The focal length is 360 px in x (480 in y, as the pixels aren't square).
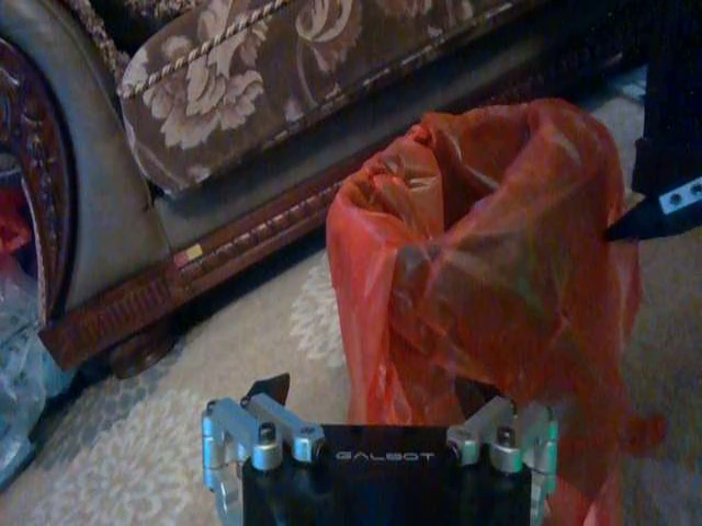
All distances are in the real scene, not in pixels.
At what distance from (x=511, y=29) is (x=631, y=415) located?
2.438 ft

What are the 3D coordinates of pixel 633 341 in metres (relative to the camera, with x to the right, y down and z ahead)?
(0.353, 0.071, 0.455)

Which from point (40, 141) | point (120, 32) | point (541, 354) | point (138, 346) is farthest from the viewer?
point (138, 346)

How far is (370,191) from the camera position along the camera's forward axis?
370mm

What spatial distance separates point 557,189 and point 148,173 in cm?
66.0

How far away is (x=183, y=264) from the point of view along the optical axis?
29.72 inches

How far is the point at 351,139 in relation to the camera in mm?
822

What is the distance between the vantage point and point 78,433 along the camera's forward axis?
0.71 m

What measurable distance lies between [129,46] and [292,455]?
32.14 inches

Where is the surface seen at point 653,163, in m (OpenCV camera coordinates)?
(0.528, -0.138, 0.635)

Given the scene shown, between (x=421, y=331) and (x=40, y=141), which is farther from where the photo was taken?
(x=40, y=141)

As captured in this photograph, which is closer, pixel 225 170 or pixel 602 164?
pixel 602 164

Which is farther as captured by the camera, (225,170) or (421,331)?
(225,170)

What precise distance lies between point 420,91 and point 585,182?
0.68 metres

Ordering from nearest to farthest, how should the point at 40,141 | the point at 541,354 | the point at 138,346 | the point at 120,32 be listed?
the point at 541,354 → the point at 40,141 → the point at 120,32 → the point at 138,346

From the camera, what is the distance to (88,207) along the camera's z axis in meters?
0.67

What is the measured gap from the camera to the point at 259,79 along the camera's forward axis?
64.8 centimetres

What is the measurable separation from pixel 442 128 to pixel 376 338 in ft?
0.69

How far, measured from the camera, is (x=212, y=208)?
2.488 feet

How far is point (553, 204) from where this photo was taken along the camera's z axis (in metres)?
0.22

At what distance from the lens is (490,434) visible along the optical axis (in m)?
0.14

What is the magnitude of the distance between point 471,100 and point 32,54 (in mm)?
876

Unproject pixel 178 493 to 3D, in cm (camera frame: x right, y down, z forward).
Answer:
(-26.3, 25.0, 52.3)
